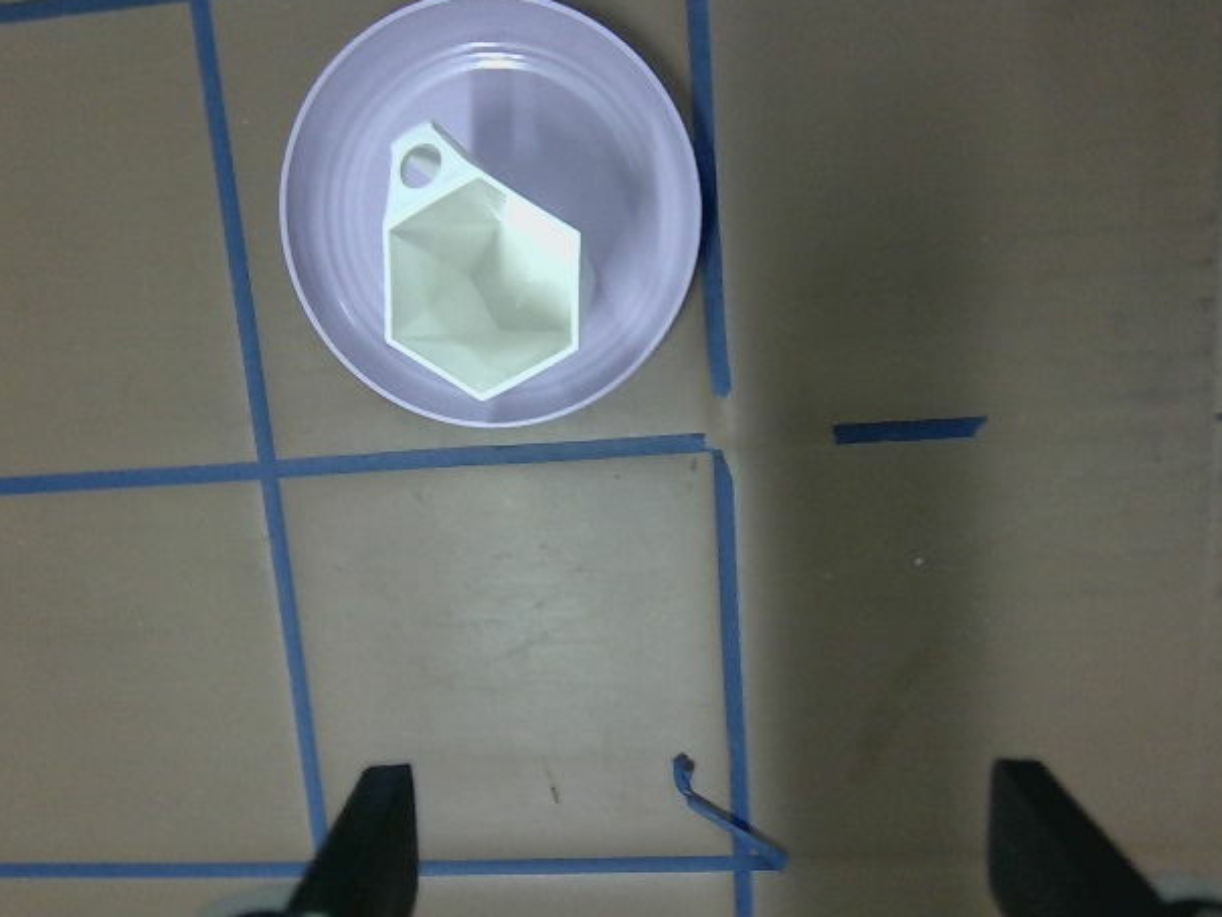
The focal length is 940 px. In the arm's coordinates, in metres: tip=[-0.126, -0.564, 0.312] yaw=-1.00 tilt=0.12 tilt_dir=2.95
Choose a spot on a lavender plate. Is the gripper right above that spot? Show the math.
Lavender plate: pixel (533, 86)
Spot straight below the gripper: (713, 426)
Error right in the picture ≈ -0.086 m
Error up in the picture ≈ 0.164 m
Picture right, in the arm's axes = (cos(yaw), sin(yaw)) = (cos(-1.00), sin(-1.00)) = (0.540, -0.841)
Picture up, in the arm's axes = (-sin(yaw), cos(yaw)) = (0.841, 0.540)
Move = error right · picture right + error up · picture up = -0.086 · (0.540, -0.841) + 0.164 · (0.841, 0.540) = (0.091, 0.161) m
Goal = tip + move = (-0.126, -0.564) + (0.091, 0.161) = (-0.035, -0.403) m
Length of the move = √(0.091² + 0.161²) = 0.185 m
Lined up (within 0.02 m)? 0.185 ≥ 0.02, so no
